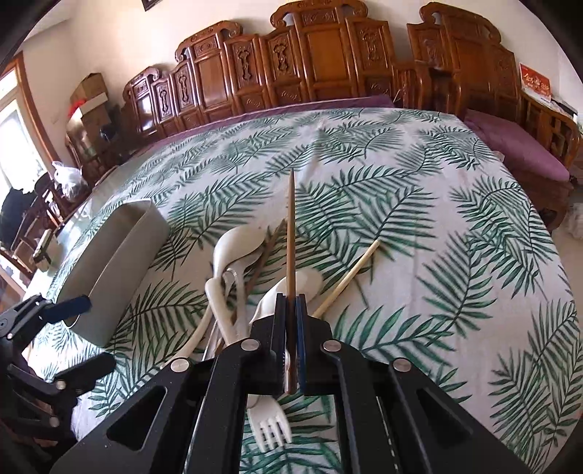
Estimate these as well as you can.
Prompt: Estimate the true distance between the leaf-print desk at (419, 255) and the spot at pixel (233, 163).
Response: I'd say 34.2 centimeters.

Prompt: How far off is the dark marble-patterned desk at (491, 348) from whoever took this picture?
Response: I can't tell, because I don't see any dark marble-patterned desk.

